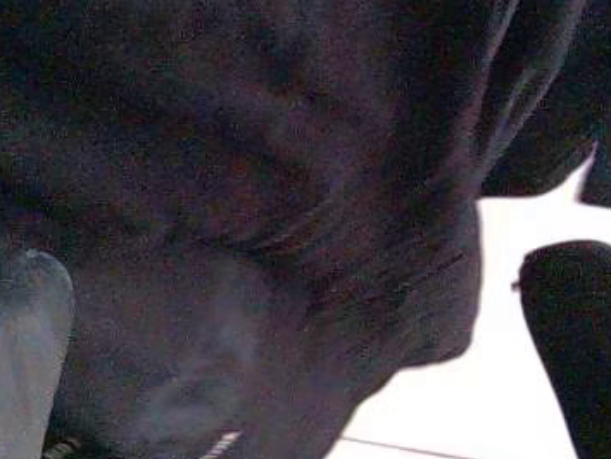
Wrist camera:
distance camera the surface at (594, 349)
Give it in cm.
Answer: 8.3 cm
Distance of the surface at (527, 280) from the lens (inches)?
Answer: 4.1 in
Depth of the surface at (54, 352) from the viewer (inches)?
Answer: 3.5 in
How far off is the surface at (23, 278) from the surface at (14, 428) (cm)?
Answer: 1.9 cm
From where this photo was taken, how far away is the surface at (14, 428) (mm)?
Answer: 75 mm
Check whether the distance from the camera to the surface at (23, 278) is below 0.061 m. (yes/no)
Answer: no
